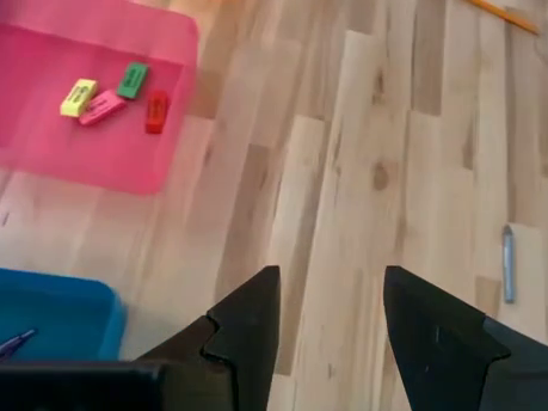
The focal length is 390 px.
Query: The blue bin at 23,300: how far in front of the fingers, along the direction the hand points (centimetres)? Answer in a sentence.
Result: Measured along the approach axis, the fingertips are short of the blue bin at 23,300 by 20.5 cm.
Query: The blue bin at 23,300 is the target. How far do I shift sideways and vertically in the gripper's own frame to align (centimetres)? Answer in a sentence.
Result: The alignment correction needed for the blue bin at 23,300 in gripper coordinates is 26.7 cm left and 13.4 cm down.
